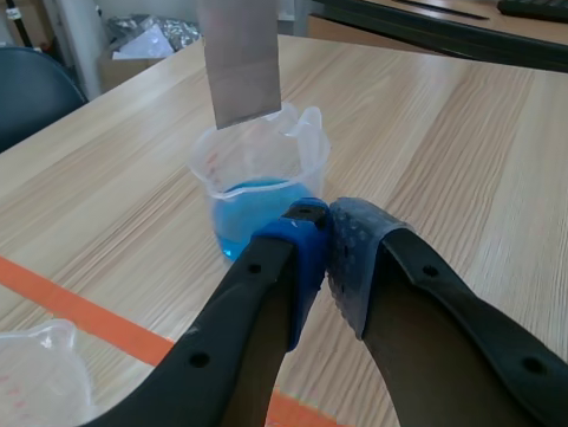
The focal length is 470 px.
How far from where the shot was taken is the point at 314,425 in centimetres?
24.7

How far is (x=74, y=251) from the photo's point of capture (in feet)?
1.21

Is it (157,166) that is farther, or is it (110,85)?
(110,85)

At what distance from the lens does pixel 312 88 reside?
577 millimetres

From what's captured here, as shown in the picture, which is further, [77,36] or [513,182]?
[77,36]

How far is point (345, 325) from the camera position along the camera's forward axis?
297mm

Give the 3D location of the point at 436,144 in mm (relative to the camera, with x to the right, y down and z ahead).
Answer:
(151, -68, 461)

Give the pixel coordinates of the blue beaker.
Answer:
(254,188)

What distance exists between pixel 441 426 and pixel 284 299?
0.110ft

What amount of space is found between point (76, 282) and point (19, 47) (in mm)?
374

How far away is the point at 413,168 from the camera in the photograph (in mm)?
430

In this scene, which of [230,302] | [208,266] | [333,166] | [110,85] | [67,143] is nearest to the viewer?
[230,302]

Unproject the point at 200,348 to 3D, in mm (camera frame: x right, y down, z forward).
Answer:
(-12, 19, 63)

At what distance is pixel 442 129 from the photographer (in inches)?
18.99

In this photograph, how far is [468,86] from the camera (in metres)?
0.56

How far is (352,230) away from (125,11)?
258.5 cm

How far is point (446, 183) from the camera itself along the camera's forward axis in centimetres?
40.9
